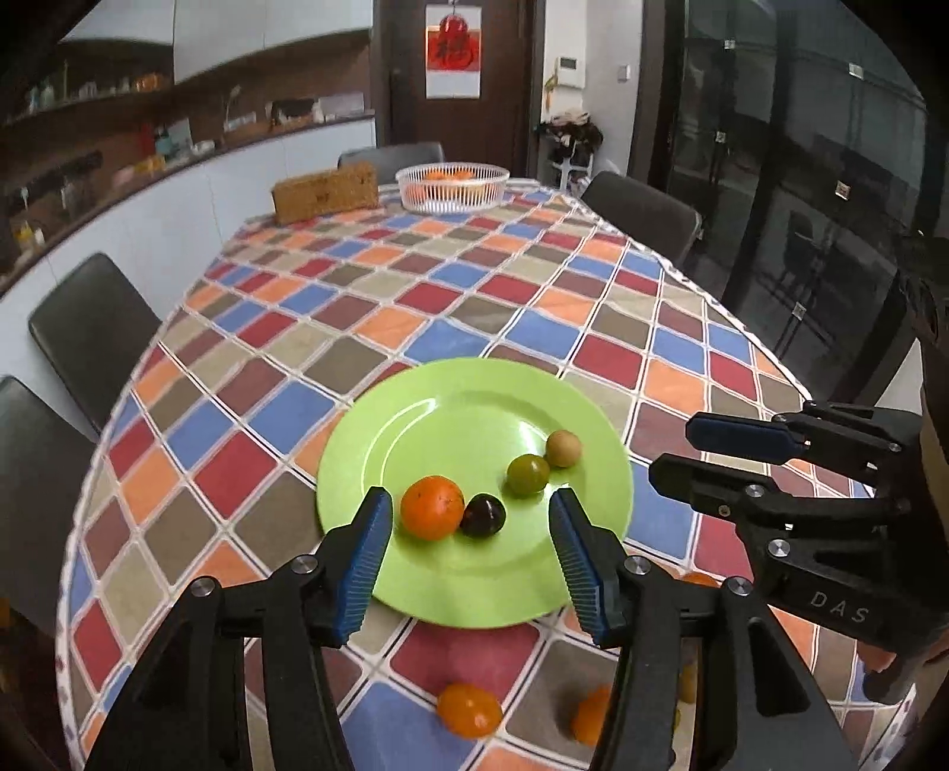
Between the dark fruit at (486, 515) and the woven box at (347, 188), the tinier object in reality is the dark fruit.
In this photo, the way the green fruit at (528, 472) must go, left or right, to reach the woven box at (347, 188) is left.
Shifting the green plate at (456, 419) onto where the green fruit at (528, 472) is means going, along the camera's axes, 4.9 cm to the right, 3.3 cm down and 5.7 cm back.
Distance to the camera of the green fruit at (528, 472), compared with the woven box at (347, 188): closer.
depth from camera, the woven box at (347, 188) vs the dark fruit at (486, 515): farther
